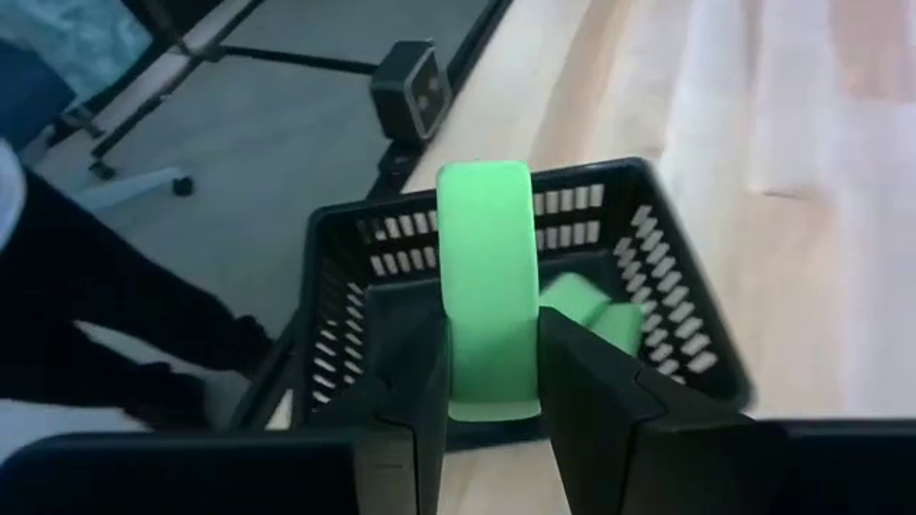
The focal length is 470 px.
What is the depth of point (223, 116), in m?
1.706
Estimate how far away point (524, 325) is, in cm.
9.7
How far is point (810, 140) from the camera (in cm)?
26.7
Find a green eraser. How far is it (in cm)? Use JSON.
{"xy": [488, 249], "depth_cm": 9.8}
